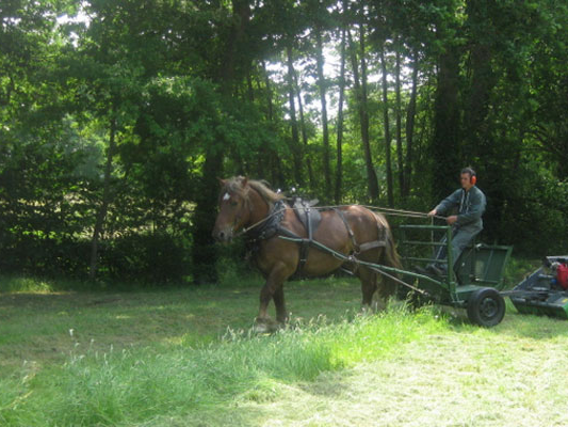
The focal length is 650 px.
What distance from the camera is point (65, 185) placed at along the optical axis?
51.1 feet

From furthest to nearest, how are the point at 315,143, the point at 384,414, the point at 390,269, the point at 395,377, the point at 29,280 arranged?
the point at 315,143 → the point at 29,280 → the point at 390,269 → the point at 395,377 → the point at 384,414

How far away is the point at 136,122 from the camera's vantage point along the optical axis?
1385cm

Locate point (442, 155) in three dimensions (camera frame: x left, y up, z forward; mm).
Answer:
(-4204, 1537, 17024)

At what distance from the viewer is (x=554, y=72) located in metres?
19.1

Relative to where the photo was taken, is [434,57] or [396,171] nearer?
[434,57]

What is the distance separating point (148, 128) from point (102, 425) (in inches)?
409

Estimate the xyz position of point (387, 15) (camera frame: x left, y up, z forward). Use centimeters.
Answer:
(-231, 442, 1444)

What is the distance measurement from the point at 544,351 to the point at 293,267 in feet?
10.3

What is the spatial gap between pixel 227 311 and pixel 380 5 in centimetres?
840

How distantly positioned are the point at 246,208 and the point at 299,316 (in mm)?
2473

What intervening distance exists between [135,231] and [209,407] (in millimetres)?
11444

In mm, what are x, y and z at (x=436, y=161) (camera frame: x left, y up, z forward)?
(-4035, 1368, 17033)

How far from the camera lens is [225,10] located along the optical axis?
1511cm

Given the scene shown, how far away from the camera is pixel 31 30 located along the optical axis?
16.4 m

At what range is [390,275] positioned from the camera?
8602mm

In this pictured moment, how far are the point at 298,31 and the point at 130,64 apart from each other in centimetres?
476

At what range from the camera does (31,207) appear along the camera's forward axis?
15.3 metres

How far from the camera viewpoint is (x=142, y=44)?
13.8 m

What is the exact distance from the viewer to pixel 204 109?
13.4 meters

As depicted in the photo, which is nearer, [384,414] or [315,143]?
[384,414]

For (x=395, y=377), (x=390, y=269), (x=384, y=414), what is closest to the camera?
(x=384, y=414)

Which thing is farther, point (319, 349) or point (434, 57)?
point (434, 57)
